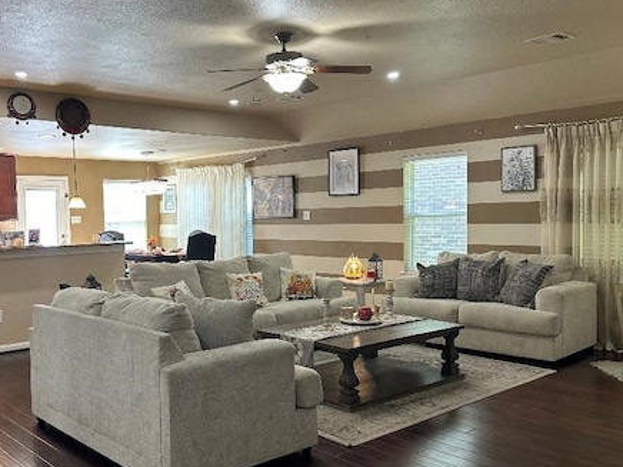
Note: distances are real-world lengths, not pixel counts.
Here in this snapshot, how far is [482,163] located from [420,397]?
3.40 m

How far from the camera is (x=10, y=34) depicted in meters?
4.51

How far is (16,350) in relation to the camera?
6.32 meters

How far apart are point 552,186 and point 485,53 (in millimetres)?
1562

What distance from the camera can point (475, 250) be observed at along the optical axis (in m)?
7.24

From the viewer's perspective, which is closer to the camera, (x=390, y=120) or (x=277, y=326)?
(x=277, y=326)

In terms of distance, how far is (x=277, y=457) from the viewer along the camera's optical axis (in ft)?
10.9

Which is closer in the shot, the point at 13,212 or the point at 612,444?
the point at 612,444

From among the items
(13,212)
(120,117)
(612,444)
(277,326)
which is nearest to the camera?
(612,444)

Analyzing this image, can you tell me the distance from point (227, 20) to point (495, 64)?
3067mm

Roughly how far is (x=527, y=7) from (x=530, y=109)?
2408mm

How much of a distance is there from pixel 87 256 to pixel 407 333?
3.93m

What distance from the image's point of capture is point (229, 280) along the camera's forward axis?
6049 millimetres

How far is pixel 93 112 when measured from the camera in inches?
276

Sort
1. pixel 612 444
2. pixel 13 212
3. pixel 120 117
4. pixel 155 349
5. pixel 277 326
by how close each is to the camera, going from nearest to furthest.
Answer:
pixel 155 349
pixel 612 444
pixel 277 326
pixel 120 117
pixel 13 212

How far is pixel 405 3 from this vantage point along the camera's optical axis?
4273 mm

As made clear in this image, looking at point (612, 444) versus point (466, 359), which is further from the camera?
point (466, 359)

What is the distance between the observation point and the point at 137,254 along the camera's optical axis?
32.7 feet

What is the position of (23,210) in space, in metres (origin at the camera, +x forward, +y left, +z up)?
(10.43, 4.91, 0.39)

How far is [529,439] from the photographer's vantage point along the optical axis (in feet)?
12.6

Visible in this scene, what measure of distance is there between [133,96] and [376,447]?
5.06m

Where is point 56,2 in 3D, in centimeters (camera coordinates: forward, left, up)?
(387, 160, 145)

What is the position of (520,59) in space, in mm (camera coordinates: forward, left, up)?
(6169, -1956, 1638)
